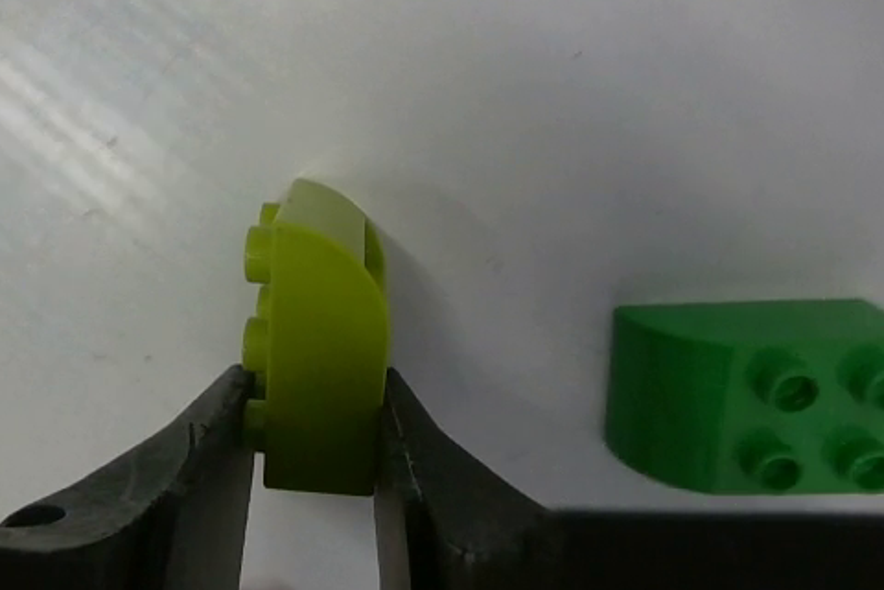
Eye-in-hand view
(1) In a mirrored copy of this image, which would be further right, the green lego located at (x=785, y=397) or the yellow-green lego located at (x=317, y=332)?
Solution: the yellow-green lego
(2) After rotating the image 360 degrees, does the green lego located at (x=785, y=397) appear to the left of the yellow-green lego located at (x=317, y=332)?
Solution: no
